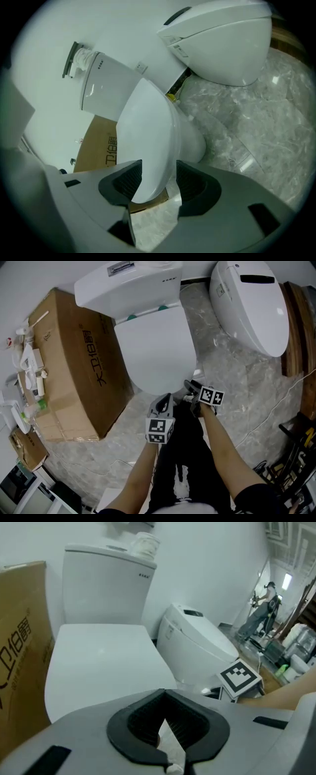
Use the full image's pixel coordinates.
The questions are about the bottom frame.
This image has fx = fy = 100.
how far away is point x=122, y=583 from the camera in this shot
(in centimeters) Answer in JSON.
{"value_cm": 33.3}
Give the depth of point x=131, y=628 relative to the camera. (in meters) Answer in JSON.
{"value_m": 0.421}
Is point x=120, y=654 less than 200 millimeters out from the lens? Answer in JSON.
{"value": false}
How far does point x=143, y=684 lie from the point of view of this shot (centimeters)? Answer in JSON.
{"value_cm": 27.7}
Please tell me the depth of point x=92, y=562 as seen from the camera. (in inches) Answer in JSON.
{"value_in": 9.3}
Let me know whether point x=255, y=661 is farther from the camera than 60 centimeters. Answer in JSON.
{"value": true}
